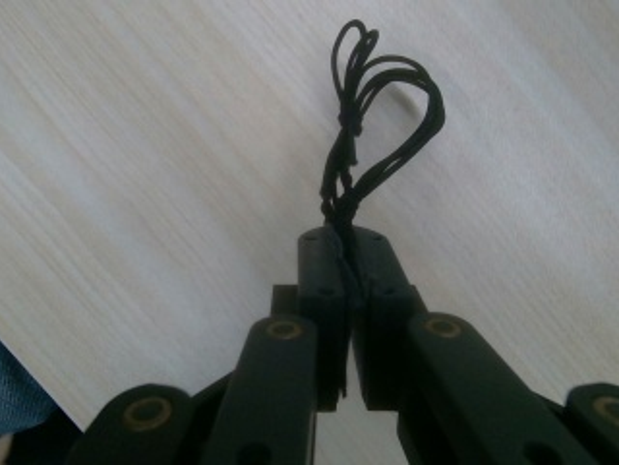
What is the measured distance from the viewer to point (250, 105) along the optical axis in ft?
0.45

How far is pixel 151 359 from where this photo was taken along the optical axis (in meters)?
0.15

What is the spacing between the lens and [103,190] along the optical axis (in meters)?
0.14

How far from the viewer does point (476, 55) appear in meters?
0.13

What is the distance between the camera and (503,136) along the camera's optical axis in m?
0.13

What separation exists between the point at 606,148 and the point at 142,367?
0.17 metres

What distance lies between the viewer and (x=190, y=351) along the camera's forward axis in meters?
0.15

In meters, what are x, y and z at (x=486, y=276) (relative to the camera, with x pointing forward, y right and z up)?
(0.141, 0.059, -0.014)

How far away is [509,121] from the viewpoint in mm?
133

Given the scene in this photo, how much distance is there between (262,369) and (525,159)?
0.373 feet

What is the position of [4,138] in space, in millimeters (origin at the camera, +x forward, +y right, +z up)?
(144, -107, 33)

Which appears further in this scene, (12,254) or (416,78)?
(12,254)

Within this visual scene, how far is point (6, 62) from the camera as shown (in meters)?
0.14

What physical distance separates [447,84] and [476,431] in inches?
4.37

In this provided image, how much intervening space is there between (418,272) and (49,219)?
13.1 centimetres

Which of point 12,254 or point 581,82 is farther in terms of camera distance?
point 12,254
